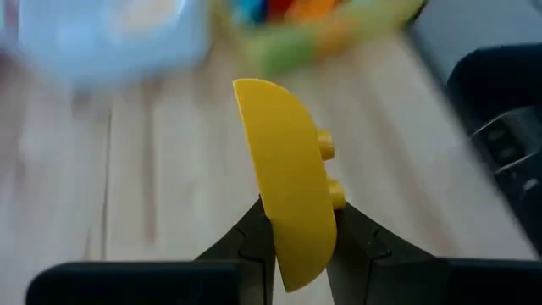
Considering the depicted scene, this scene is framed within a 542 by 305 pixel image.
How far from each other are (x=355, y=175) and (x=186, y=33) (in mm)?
228

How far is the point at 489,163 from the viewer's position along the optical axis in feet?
0.884

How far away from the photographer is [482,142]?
27.9cm

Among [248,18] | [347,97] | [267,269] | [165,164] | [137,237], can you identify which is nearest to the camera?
[267,269]

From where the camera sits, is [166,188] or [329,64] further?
[329,64]

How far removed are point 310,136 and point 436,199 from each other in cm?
23.2

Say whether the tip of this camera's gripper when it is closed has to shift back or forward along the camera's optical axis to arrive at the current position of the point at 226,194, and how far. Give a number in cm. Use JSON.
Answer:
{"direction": "forward", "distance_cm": 13.8}

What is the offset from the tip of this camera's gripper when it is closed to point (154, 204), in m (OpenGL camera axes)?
(-0.115, -0.025, -0.131)

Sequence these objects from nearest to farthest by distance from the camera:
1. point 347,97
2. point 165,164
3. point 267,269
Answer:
point 267,269 < point 165,164 < point 347,97

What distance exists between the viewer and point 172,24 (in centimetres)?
27.6

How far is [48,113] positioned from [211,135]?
0.552ft

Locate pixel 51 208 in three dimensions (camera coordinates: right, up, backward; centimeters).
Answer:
(-19.3, -4.7, -23.5)

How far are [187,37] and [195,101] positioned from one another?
0.073 meters

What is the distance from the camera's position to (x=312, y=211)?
72 millimetres

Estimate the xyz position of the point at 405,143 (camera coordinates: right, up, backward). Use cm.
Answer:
(13.3, 1.2, -27.6)

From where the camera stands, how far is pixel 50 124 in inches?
10.63

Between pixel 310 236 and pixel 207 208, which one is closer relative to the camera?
pixel 310 236

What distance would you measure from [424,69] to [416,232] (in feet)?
0.639

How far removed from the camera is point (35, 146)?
0.260m

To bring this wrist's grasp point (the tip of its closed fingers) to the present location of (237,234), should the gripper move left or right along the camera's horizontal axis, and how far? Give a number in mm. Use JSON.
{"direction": "left", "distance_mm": 19}

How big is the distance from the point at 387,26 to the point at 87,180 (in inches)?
14.96

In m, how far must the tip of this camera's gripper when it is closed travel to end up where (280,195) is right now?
0.040

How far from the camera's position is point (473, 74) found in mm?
318

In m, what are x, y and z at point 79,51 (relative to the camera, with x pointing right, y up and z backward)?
(-0.197, 0.106, -0.276)

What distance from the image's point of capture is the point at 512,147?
0.248 m

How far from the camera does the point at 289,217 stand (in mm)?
72

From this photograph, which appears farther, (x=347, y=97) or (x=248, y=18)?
(x=248, y=18)
